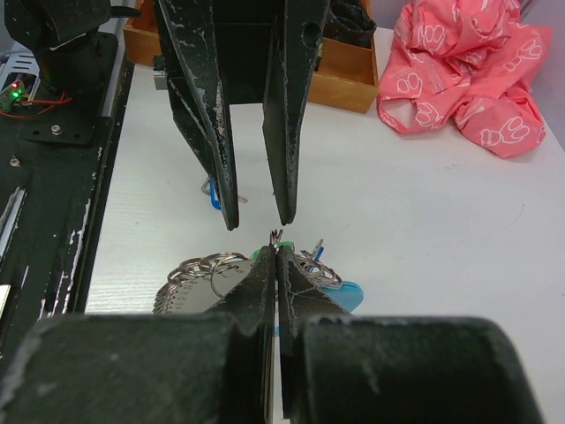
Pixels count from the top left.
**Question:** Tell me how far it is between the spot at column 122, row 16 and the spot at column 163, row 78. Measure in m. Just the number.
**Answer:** 0.319

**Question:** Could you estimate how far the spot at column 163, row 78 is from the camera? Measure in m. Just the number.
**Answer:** 0.178

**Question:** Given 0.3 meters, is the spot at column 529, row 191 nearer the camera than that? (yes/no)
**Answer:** No

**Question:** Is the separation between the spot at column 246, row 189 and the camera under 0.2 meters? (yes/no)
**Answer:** No

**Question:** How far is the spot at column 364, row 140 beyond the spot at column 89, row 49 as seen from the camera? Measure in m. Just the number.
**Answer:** 0.108

